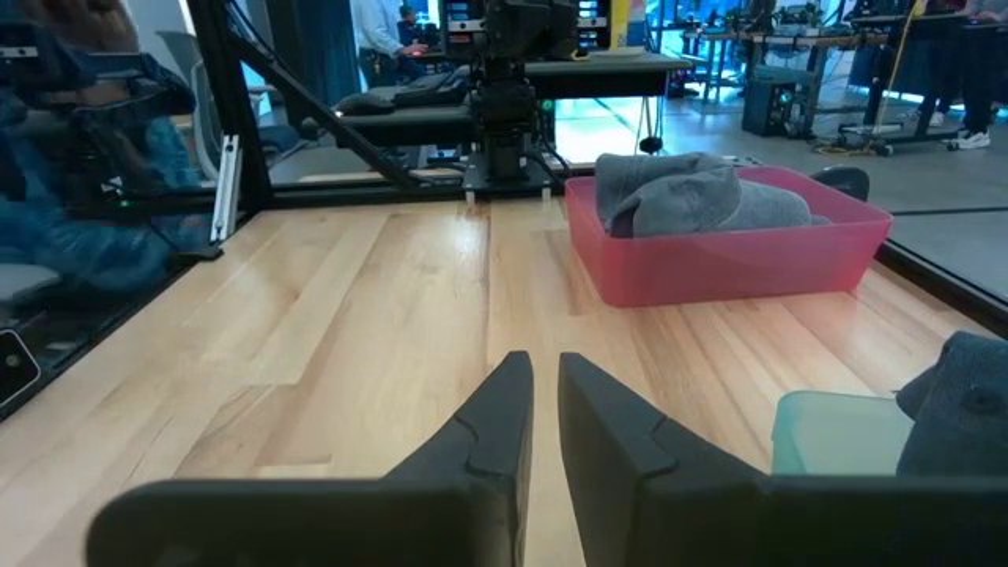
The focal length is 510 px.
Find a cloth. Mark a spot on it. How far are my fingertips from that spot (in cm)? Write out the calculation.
Where the fingertips would meet: at (551, 373), depth ≈ 10.9 cm
Cloth: at (673, 196), depth ≈ 41.0 cm
Forward = object depth - fingertip depth = 41.0 - 10.9 = 30.1 cm
Right of the fingertips ≈ 12.8 cm
Down from the fingertips ≈ -9.1 cm
Distance = sqrt(forward^2 + right^2 + down^2) = sqrt(30.1^2 + 12.8^2 + (-9.1)^2) = 34.0 cm
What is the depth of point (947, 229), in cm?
243.4
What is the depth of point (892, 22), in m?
3.20
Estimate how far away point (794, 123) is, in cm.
375.9
